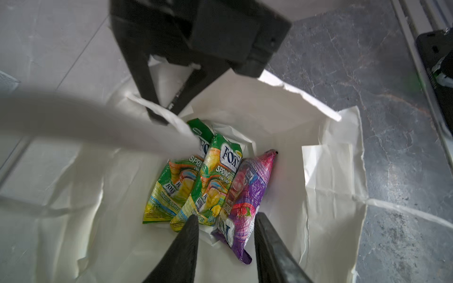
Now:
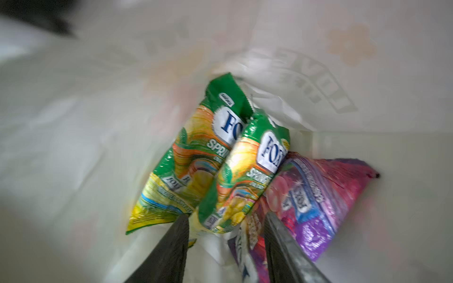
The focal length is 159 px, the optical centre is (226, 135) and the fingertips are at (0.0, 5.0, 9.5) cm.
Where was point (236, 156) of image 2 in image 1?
[208, 159]
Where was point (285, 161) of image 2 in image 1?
[240, 164]
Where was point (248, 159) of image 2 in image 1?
[215, 159]
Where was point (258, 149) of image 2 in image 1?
[220, 153]
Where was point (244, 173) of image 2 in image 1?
[214, 168]
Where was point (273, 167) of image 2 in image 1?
[232, 166]
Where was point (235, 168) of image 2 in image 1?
[208, 164]
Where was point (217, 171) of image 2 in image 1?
[197, 175]
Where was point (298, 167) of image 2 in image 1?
[247, 163]
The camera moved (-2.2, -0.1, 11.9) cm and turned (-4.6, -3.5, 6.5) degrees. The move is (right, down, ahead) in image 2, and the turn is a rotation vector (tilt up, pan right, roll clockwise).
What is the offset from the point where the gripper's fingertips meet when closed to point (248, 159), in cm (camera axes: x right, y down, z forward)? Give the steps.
Same point in image 1: (215, 159)
Lens distortion: small
With the camera's turn undone = (215, 159) rotated by (4.6, 3.5, -6.5) degrees = (227, 147)
Shift in x = 227 - 248 = -21 px
Pixels from centre = 227 - 226 = 1 px
Depth = (focal length * move right - pixels from centre * move ahead) / shift = (159 * (-2.2) - 1 * 11.9) / (-21) = (-349.8 - 11.9) / (-21) = -361.7 / (-21) = 17.2 cm
Right of the camera = (x - centre x) * depth / focal length = (248 - 226) * 17.2 / 159 = 2.4 cm
Down from the camera = (y - centre y) * depth / focal length = (159 - 135) * 17.2 / 159 = 2.6 cm
Offset = (right, down, depth) - fingertips = (2.4, 2.6, 17.2) - (0.0, 5.0, 9.5) = (2.4, -2.4, 7.7) cm
Between the fingers? no
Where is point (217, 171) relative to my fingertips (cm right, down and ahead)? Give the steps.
Same point in image 1: (197, 175)
Lens distortion: small, but non-square pixels can throw off triangulation
Depth by eye ~ 18.1 cm
Right of the camera ~ -1.0 cm
Down from the camera ~ 3.9 cm
Offset = (right, down, depth) - fingertips = (-1.0, 3.9, 18.1) - (0.0, 5.0, 9.5) = (-1.0, -1.1, 8.6) cm
Between the fingers? no
